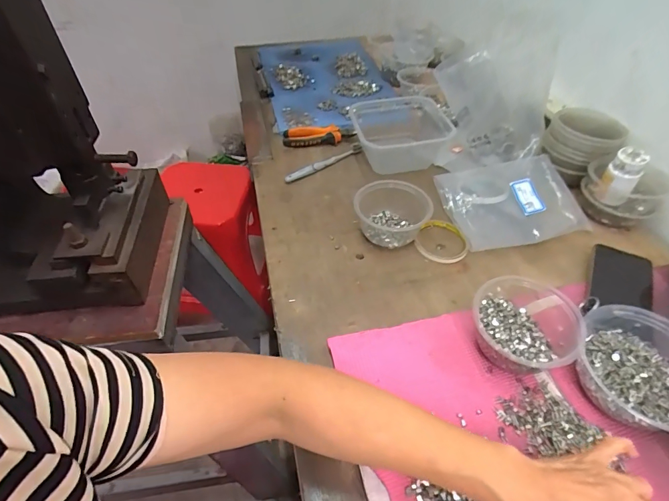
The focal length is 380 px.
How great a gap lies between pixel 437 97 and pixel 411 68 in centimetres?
11.2

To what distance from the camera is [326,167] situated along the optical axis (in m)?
0.72

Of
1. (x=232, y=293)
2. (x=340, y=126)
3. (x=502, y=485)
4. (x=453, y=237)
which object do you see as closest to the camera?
(x=502, y=485)

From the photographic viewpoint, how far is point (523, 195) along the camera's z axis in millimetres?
620

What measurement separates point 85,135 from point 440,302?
1.635 ft

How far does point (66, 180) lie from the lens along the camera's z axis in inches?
19.31

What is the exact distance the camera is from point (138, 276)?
0.54 m

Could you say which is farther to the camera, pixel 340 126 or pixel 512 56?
pixel 340 126

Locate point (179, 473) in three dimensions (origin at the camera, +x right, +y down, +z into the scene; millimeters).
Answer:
(-339, 490, 836)

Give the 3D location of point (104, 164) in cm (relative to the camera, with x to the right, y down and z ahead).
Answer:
(-31.1, -11.6, 51.5)

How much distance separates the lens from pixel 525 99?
689 mm

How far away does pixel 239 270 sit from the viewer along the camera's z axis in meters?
1.14

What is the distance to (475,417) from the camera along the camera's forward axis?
402 mm

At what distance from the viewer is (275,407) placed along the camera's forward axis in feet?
1.02

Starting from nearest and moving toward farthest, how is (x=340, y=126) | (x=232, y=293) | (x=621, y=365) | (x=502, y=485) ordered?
(x=502, y=485) < (x=621, y=365) < (x=340, y=126) < (x=232, y=293)

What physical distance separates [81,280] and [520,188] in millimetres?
664

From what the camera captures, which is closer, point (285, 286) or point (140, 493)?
point (285, 286)

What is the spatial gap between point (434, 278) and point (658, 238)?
36.0cm

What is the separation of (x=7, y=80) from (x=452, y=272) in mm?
555

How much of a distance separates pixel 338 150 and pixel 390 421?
1.836ft

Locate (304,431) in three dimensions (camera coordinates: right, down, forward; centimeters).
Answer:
(-2.5, 15.1, 31.8)

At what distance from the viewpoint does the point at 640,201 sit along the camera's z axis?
0.59 m

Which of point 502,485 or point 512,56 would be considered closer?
point 502,485
